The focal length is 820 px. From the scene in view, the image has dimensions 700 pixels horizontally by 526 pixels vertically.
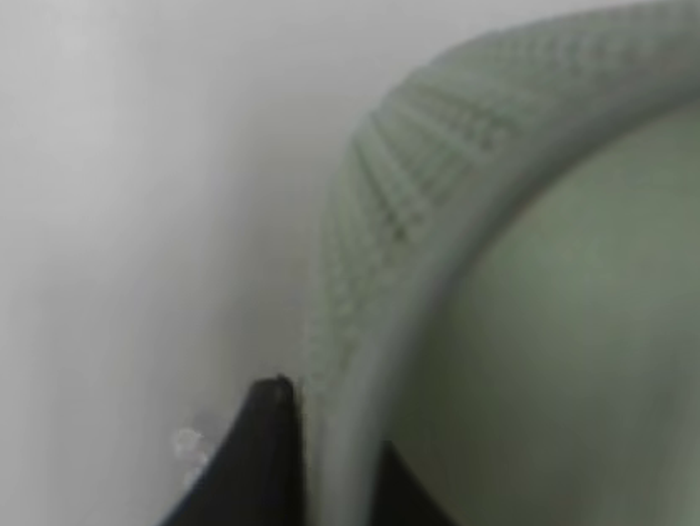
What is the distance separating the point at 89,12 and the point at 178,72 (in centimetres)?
2.4

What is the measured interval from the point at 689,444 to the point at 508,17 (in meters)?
0.104

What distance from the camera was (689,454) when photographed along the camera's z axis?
0.172 metres

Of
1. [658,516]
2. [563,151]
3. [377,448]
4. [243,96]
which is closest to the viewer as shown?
[377,448]

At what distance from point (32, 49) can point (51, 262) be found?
51mm

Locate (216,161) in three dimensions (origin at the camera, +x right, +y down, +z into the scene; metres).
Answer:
(-0.033, -0.025, 0.199)

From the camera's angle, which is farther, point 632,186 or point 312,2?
point 312,2

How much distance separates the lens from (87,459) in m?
0.212

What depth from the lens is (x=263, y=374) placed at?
214mm

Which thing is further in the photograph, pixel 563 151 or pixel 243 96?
pixel 243 96

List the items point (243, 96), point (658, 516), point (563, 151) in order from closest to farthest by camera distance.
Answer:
1. point (563, 151)
2. point (658, 516)
3. point (243, 96)

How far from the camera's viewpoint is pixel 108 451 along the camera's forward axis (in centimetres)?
21.3

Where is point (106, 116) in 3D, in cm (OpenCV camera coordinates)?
(-5.8, -3.5, 19.2)

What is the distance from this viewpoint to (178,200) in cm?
20.0

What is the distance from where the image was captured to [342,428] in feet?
0.335

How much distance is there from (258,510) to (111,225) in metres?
0.129

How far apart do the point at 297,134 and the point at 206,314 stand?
51 mm

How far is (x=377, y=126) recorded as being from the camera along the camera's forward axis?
19.2 centimetres

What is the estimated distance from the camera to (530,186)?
5.86 inches

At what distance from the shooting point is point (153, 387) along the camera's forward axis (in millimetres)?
210

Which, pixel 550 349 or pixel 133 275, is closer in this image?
pixel 550 349

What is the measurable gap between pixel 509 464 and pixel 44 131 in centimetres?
12.8

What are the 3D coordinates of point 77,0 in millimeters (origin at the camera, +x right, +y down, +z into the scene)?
(-63, -61, 185)
